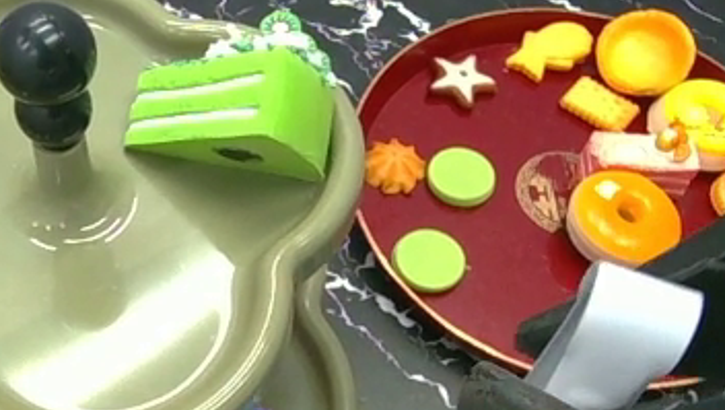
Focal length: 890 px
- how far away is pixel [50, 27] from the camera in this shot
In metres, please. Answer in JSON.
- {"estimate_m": 0.236}
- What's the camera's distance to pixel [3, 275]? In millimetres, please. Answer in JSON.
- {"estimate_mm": 272}
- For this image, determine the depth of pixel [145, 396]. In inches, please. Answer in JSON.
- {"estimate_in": 10.0}
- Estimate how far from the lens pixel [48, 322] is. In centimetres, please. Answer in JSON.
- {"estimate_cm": 26.5}
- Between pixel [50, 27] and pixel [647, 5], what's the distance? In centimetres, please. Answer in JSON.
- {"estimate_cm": 60.8}
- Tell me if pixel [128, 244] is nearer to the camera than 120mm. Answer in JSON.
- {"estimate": false}
